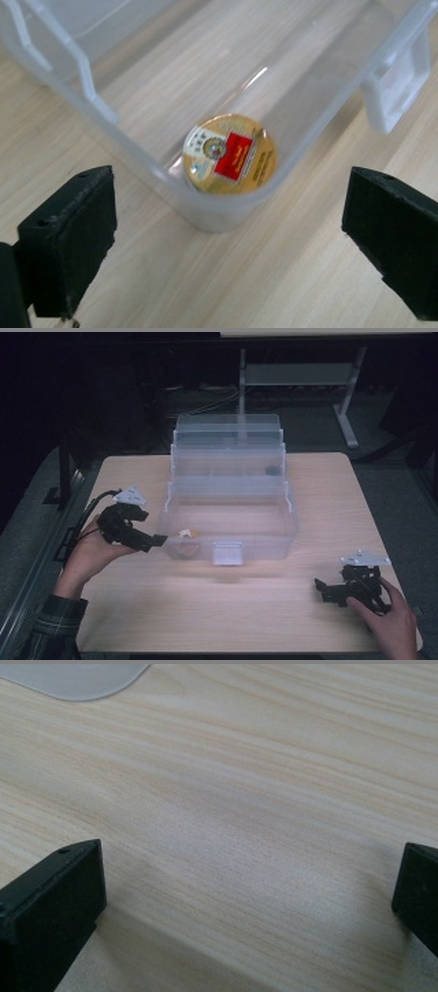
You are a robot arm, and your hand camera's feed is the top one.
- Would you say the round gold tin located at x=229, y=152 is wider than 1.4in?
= yes
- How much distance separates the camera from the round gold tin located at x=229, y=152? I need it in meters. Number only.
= 0.218
